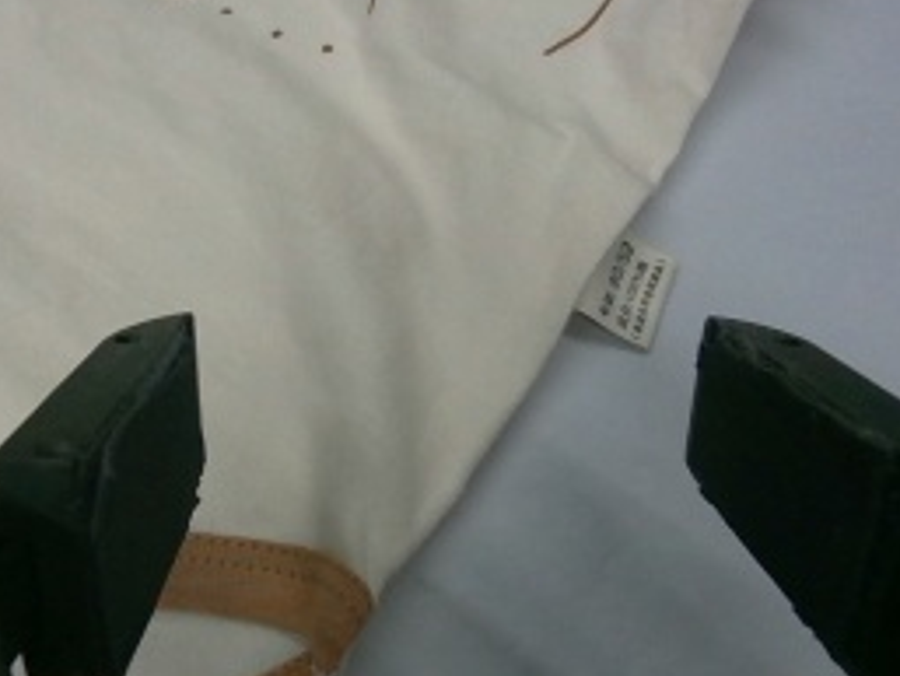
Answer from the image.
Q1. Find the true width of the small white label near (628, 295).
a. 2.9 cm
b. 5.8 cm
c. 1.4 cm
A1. c

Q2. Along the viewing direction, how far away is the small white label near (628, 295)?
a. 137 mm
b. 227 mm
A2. a

